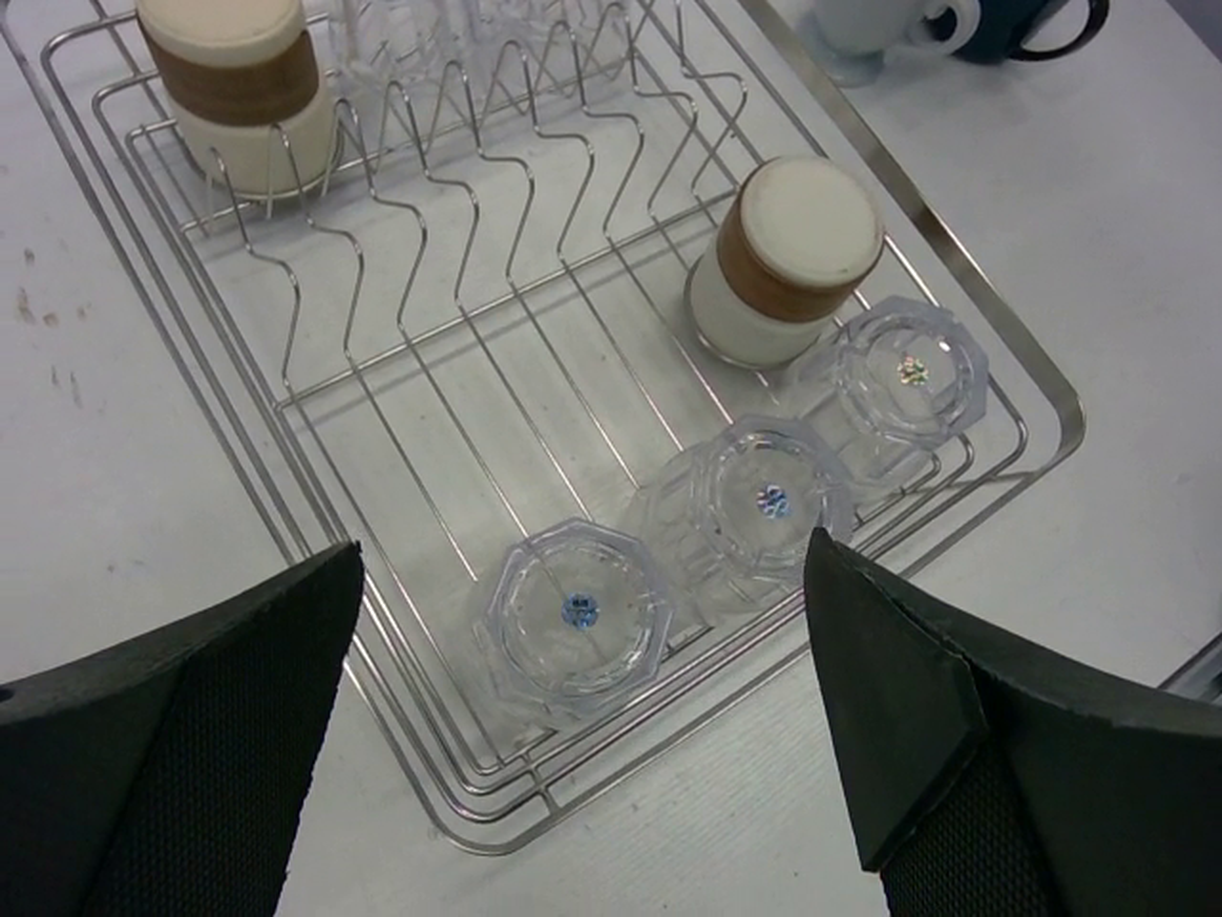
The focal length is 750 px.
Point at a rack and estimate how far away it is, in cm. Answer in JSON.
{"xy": [434, 348], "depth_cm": 39.4}
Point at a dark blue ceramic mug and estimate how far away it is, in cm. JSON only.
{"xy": [999, 42], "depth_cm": 50.0}
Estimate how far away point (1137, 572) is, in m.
0.42
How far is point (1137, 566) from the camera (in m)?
0.43
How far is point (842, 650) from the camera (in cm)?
11.8
